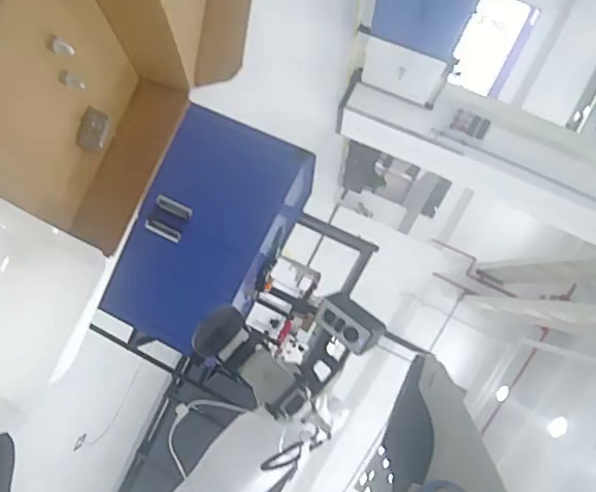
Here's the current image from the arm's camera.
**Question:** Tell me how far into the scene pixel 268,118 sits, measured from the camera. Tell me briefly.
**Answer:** From the viewpoint of this photo, pixel 268,118 is 423.5 cm away.

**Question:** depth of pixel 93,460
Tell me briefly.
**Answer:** In this image, the depth of pixel 93,460 is roughly 353.2 cm.

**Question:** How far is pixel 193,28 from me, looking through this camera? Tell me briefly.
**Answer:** Pixel 193,28 is at a depth of 57.0 cm.

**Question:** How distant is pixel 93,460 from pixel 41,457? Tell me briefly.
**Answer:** Between pixel 41,457 and pixel 93,460, the distance is 115.4 cm.

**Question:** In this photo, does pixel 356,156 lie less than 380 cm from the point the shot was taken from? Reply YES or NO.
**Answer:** NO

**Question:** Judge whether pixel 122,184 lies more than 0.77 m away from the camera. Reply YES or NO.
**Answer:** NO

